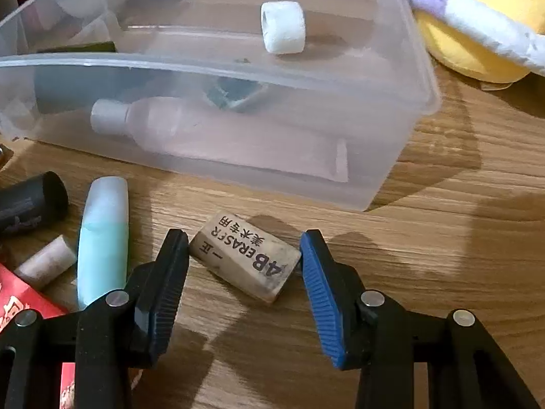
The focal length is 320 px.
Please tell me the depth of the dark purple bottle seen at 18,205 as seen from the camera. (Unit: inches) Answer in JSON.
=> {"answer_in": 5.1}
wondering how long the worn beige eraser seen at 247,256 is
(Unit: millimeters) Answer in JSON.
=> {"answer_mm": 39}
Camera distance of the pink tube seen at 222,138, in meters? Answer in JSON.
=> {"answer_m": 0.130}
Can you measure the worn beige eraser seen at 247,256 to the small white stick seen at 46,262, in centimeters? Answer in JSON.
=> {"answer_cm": 9.5}
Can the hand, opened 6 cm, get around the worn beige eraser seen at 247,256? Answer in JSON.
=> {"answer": true}
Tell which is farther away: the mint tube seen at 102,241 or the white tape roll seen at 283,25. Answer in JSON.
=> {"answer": "white tape roll"}
